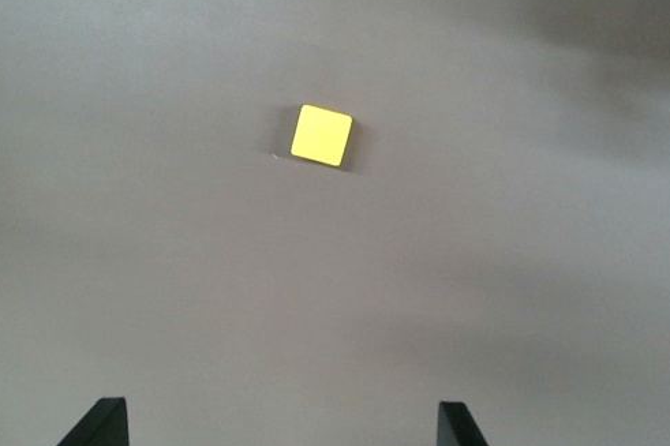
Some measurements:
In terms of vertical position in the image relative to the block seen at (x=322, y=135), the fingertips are further down.
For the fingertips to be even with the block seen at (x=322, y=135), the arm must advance 36.2 cm.
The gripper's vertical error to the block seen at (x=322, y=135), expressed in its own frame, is 10.3 cm up.
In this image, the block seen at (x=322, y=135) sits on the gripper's right.
